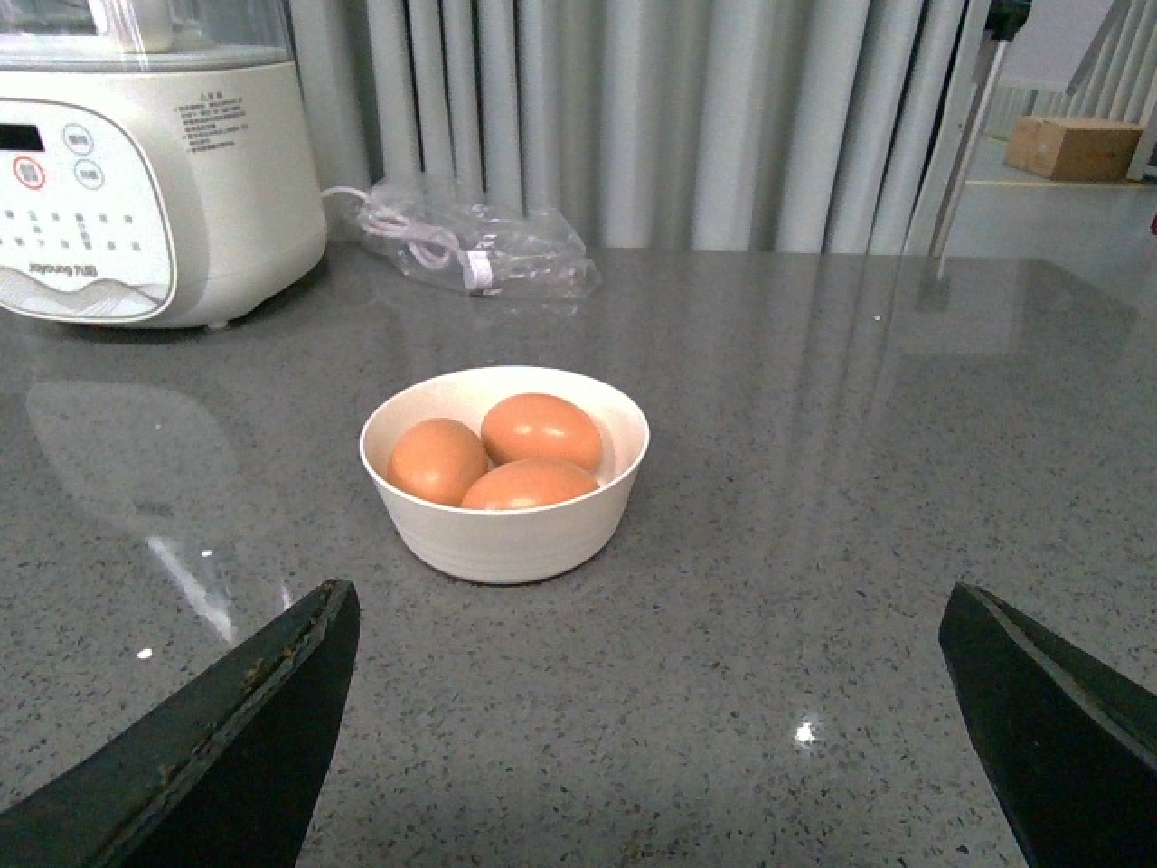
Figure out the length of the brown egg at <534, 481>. At its longest, the brown egg at <534, 481> measures roughly 4.6 cm.
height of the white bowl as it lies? As it sits, the white bowl is 4.6 cm tall.
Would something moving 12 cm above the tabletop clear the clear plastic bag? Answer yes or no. yes
